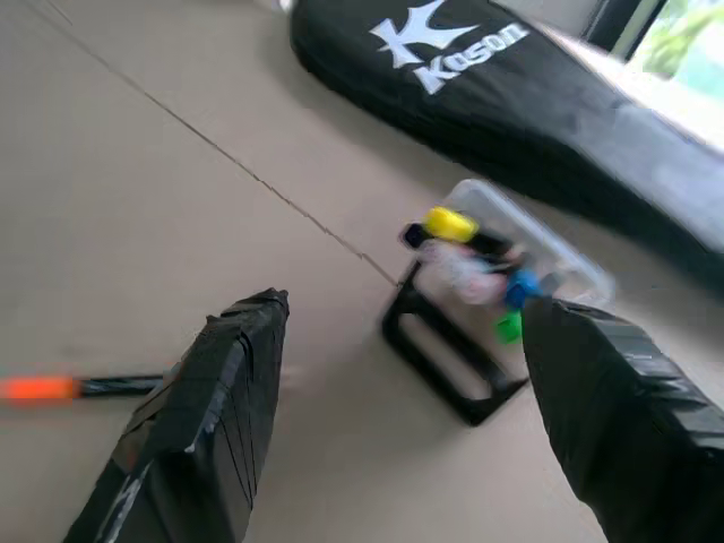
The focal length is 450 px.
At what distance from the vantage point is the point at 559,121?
33.4 cm

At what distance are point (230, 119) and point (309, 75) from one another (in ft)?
0.297

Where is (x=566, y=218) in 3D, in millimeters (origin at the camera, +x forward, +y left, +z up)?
(333, -157, 39)

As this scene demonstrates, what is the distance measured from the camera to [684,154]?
1.170 ft

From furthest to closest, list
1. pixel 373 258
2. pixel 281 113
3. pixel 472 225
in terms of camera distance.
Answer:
pixel 281 113 > pixel 373 258 > pixel 472 225

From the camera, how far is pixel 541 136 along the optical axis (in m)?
0.318

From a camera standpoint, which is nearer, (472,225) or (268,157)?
(472,225)

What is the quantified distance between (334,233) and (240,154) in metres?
0.094

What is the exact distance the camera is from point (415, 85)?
13.19 inches

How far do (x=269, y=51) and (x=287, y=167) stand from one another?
0.147 meters

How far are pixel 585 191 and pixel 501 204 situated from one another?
0.159 m

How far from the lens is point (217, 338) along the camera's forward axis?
73 mm

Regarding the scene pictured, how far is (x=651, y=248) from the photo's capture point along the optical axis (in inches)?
12.63

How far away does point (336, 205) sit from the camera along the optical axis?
0.312m

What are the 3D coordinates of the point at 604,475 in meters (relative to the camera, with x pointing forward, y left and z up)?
(0.069, -0.039, -0.032)

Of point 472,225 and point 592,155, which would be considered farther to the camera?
point 592,155

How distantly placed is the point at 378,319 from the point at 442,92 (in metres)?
0.184

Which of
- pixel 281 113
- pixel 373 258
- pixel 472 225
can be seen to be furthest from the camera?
pixel 281 113

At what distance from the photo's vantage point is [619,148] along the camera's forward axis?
1.087ft

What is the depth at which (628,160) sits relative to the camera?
326mm

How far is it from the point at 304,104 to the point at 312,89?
0.069 feet

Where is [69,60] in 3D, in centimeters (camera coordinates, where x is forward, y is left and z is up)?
(34.7, 22.5, 16.6)
